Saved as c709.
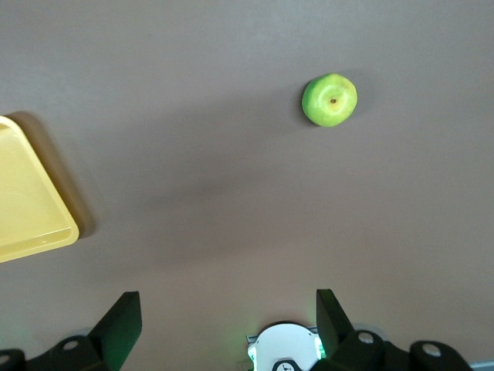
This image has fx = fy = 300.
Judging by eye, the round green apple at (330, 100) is 17 inches from the camera.
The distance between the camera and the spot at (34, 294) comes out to 27 inches.
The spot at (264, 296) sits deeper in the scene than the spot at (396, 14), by 9 inches.
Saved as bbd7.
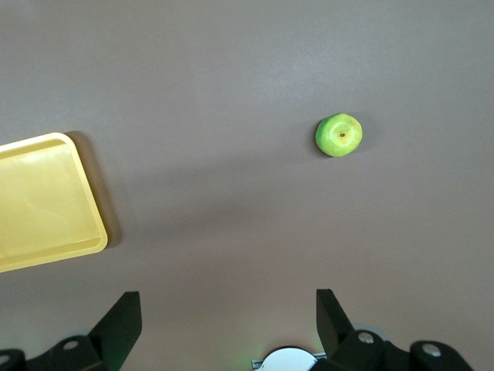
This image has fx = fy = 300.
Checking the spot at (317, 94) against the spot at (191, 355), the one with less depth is the spot at (317, 94).
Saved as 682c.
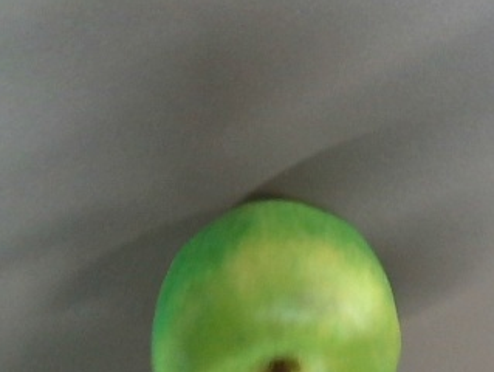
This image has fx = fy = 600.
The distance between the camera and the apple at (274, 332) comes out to 7 inches.
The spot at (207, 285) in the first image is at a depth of 26 inches.
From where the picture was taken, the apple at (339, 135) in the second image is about 21 inches away.
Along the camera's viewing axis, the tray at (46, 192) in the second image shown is 25 inches out.
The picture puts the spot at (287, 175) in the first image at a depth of 22 inches.
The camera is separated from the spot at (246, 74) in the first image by 19 inches.
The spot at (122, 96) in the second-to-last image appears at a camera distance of 23 inches.
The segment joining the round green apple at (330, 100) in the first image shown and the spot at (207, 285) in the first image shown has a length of 18 inches.
